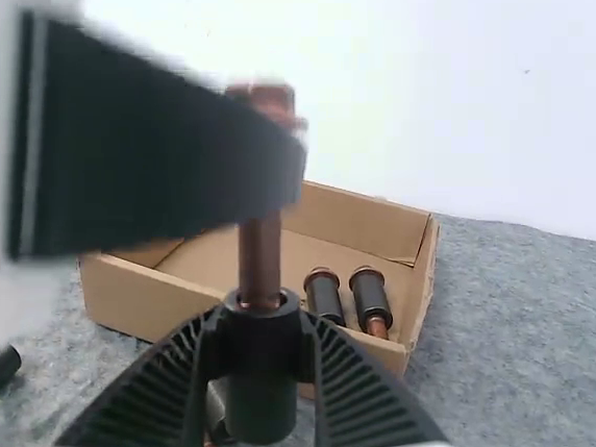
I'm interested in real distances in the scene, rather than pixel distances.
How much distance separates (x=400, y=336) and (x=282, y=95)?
173 mm

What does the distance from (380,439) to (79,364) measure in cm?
17.6

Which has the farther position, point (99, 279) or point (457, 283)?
point (457, 283)

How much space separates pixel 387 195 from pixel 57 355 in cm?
29.5

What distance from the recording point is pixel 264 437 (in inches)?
4.85

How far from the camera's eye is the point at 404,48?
0.370 m

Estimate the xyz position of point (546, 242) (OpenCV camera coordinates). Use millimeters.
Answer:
(203, 15, 387)

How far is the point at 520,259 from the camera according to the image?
1.156 ft

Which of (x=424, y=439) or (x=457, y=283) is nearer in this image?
(x=424, y=439)

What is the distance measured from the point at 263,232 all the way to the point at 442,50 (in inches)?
12.29

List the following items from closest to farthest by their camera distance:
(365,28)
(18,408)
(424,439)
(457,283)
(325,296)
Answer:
(424,439)
(18,408)
(325,296)
(457,283)
(365,28)

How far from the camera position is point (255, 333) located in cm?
11.2

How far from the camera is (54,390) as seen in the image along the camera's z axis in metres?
0.199

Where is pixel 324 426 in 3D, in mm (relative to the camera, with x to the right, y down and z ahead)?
(5, 36, 84)

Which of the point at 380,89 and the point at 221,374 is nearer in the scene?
the point at 221,374

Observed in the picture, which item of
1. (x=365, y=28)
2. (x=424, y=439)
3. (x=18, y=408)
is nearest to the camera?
(x=424, y=439)

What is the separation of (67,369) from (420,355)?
0.169 meters

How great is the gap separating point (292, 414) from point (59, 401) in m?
0.119

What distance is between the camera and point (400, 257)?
0.326m

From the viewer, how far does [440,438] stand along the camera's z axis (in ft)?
0.259

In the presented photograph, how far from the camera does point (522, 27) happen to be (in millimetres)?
345

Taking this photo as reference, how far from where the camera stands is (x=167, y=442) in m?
0.078

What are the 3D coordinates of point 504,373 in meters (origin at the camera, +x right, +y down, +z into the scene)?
(0.104, 0.076, 0.239)
